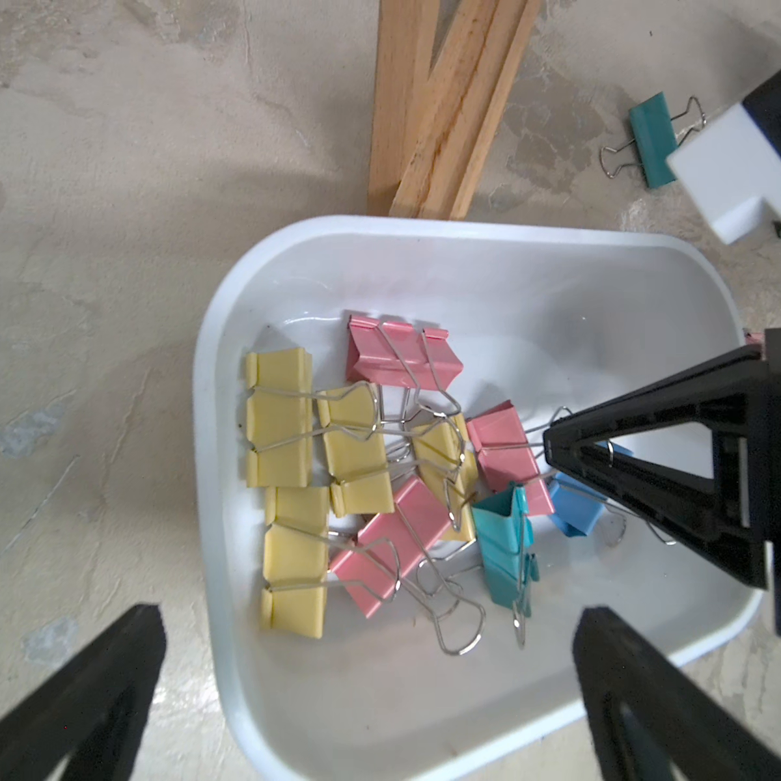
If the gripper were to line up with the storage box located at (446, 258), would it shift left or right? From what I can see, right.
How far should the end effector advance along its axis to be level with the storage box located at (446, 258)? That'd be 0.107 metres.
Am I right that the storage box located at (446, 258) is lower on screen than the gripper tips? No.
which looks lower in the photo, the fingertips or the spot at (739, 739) The spot at (739, 739) is lower in the photo.
